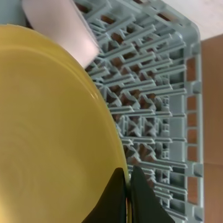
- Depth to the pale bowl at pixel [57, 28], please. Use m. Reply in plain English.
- The camera is separated from the pale bowl at pixel [57, 28] by 0.240 m.
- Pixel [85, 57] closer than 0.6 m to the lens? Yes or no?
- yes
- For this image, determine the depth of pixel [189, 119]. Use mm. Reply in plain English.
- Along the camera's viewing axis, pixel [189, 119] is 453 mm out.
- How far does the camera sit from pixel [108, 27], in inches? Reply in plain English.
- Pixel [108, 27] has a depth from the camera of 16.1 in.
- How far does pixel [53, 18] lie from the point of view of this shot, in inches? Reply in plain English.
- Pixel [53, 18] sits 9.3 in from the camera.
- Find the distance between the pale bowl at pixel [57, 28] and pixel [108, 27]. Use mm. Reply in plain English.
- The straight-line distance between the pale bowl at pixel [57, 28] and pixel [108, 27] is 192 mm.
